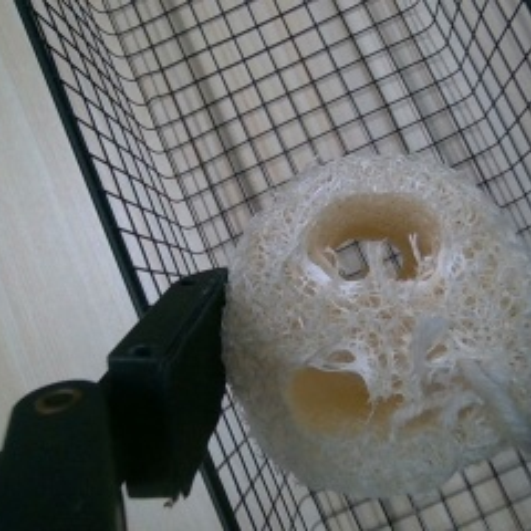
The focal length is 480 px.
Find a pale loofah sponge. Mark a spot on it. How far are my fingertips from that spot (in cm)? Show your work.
Where the fingertips would meet: pixel (366, 293), depth ≈ 11.2 cm
Pale loofah sponge: pixel (392, 370), depth ≈ 6.9 cm
Forward = object depth − fingertip depth = 6.9 − 11.2 = -4.3 cm
Right of the fingertips ≈ 0.0 cm
Down from the fingertips ≈ 0.9 cm
Distance = √(forward² + right² + down²) = √((-4.3)² + 0.0² + 0.9²) = 4.4 cm
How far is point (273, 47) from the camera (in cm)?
22.9
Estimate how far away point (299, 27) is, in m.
0.229
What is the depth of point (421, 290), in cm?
7.0
